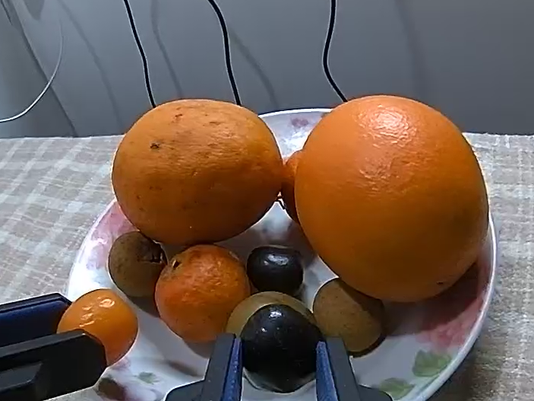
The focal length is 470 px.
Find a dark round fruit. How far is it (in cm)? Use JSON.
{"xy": [280, 340], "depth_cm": 12.3}
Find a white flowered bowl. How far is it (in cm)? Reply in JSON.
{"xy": [428, 340], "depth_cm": 14.2}
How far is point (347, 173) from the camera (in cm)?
13.6
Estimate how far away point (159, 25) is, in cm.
46.7
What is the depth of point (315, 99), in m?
0.47
